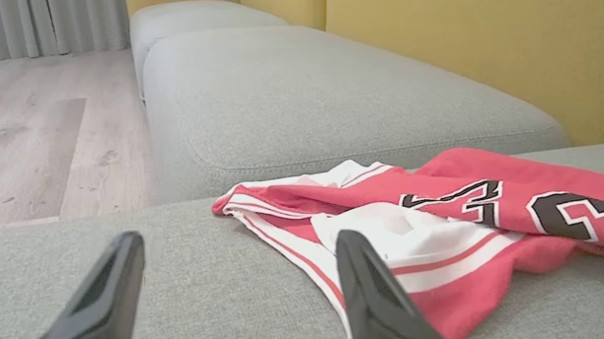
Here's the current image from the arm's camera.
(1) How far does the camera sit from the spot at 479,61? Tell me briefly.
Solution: The spot at 479,61 lies at roughly 98.5 centimetres from the camera.
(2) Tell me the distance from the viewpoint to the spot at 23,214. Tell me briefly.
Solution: The spot at 23,214 appears at a camera distance of 114.8 centimetres.
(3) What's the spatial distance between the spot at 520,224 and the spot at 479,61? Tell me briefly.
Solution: Measured point to point, the spot at 520,224 and the spot at 479,61 are 74.9 centimetres apart.
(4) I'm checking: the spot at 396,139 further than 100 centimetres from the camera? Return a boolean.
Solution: false
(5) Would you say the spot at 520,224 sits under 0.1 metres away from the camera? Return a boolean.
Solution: false
